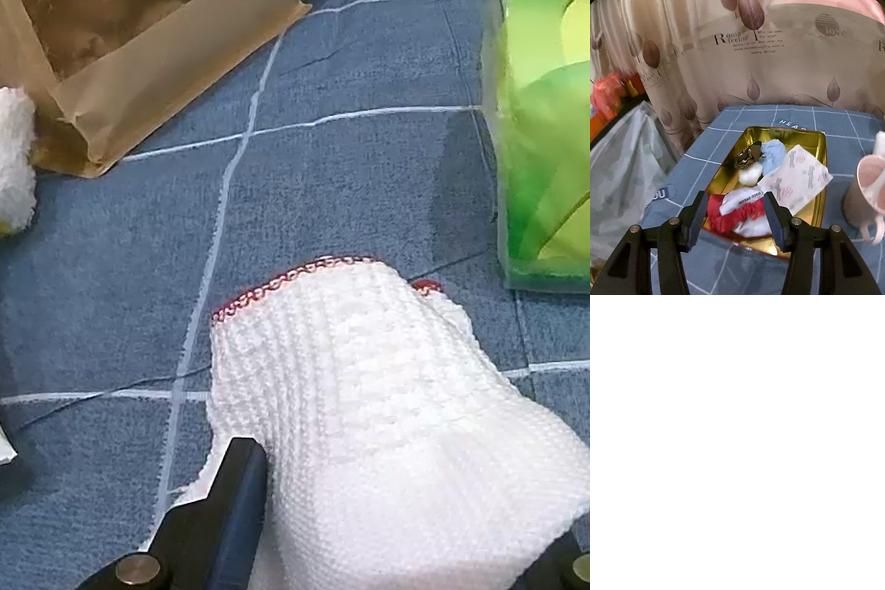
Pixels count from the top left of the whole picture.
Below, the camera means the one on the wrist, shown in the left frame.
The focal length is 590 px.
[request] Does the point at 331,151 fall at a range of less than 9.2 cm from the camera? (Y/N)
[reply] N
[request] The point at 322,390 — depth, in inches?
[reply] 4.2
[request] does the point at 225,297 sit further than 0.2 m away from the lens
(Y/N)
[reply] N
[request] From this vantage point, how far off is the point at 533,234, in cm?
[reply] 13.0
